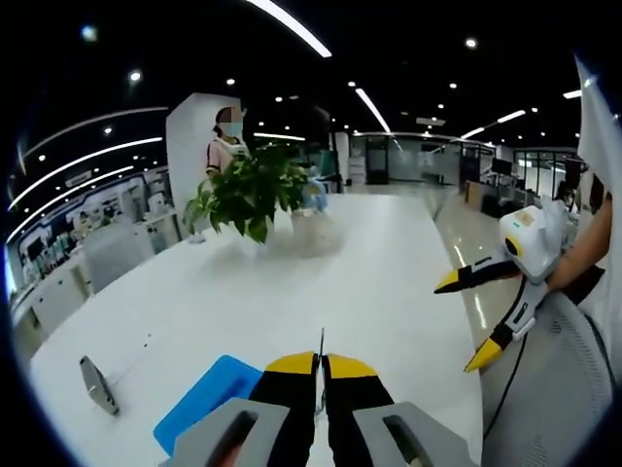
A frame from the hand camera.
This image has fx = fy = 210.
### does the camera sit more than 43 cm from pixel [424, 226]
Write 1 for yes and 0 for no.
1

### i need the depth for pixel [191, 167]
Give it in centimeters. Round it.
254 cm from the camera.

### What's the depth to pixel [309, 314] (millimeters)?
Somewhere near 383 mm.

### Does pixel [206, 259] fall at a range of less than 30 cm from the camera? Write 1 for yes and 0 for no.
0

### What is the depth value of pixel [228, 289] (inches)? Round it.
Close to 19 in.

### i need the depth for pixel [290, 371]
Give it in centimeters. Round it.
About 8 cm.

